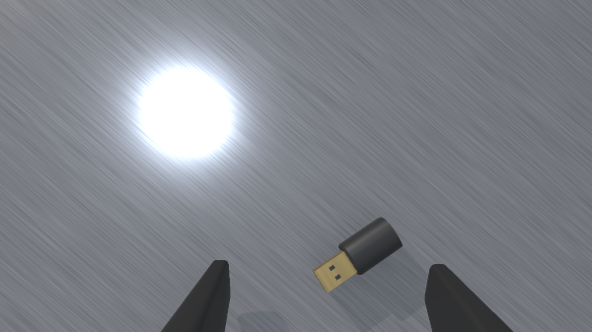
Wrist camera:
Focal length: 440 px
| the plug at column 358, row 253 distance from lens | 13.9 centimetres |
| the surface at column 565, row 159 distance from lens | 16.2 centimetres |
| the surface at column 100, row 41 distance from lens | 15.2 centimetres |
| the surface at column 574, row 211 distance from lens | 16.1 centimetres |
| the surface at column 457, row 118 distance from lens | 16.0 centimetres |
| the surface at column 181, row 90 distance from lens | 15.3 centimetres |
